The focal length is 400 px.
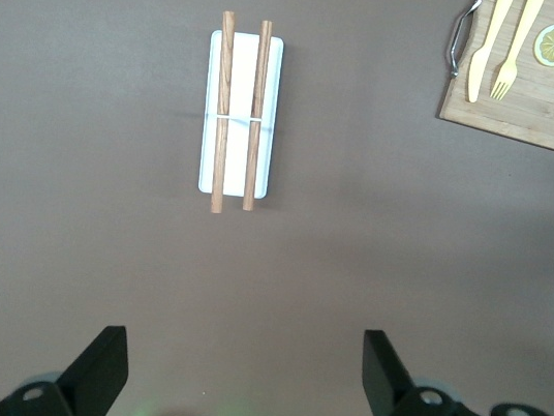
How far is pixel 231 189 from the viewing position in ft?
1.934

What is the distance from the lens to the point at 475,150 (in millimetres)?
636

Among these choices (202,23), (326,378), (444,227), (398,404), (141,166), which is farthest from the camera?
(326,378)

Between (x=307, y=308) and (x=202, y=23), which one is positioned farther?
(x=307, y=308)

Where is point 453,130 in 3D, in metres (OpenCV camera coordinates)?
(0.276, -0.121, 0.628)

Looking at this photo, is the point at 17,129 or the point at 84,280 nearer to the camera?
the point at 17,129

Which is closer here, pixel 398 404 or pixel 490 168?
pixel 398 404

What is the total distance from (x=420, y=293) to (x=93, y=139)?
0.587m

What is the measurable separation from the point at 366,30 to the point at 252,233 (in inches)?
13.96

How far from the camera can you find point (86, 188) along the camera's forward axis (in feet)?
2.040

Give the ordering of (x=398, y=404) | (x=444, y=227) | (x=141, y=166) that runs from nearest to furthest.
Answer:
1. (x=398, y=404)
2. (x=141, y=166)
3. (x=444, y=227)

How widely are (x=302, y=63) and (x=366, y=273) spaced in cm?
35.3

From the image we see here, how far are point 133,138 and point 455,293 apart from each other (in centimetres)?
58.8

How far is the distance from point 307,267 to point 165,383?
0.325m

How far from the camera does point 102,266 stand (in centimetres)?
65.1

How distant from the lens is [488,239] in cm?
67.0

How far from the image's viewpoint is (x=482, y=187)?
0.650 metres

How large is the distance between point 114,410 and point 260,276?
364 millimetres

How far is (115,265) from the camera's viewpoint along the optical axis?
0.651 metres

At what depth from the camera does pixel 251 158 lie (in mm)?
525

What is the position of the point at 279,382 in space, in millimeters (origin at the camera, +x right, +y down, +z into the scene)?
(4, 308, 712)

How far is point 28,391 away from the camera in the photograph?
4.09 inches

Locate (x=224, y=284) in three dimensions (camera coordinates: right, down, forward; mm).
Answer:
(-87, 126, 667)
